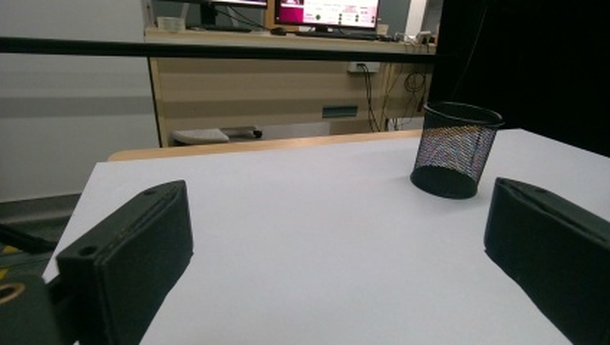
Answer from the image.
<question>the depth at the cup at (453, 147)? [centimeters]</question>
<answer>35.3 cm</answer>
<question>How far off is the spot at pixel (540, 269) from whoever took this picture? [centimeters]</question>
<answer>7.5 cm</answer>
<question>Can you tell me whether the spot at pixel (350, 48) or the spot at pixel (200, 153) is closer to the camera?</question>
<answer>The spot at pixel (200, 153)</answer>
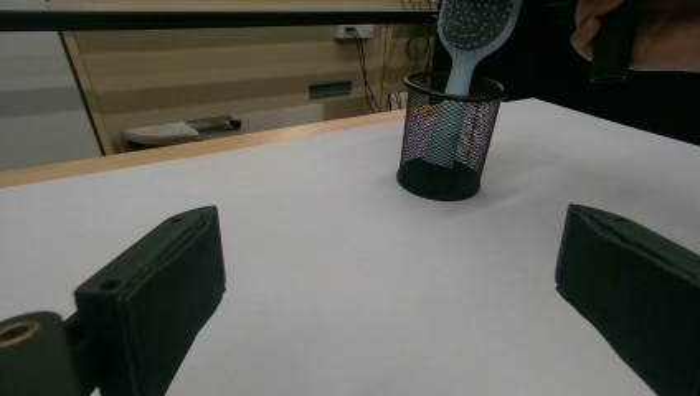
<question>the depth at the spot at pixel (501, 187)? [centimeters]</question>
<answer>35.7 cm</answer>
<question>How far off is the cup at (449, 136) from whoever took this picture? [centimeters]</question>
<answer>30.0 cm</answer>
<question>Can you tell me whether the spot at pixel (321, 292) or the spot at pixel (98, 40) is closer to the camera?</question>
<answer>The spot at pixel (321, 292)</answer>
